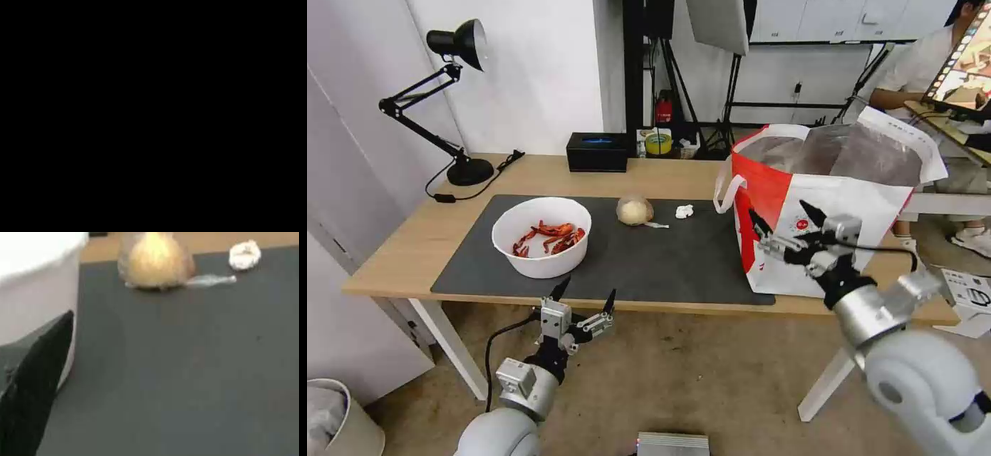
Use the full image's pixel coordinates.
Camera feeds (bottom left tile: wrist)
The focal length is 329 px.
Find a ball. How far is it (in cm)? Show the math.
Pixel: (152, 256)
Opposite edges: (118, 253), (189, 253)
Apparent span = 189 - 118 = 71 px
Real span ≈ 9.5 cm
Depth = focal length * real span / apparent span = 329 * 9.5 / 71 = 44.0 cm
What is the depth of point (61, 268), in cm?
21.9
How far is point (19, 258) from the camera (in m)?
0.337
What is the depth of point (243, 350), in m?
0.318
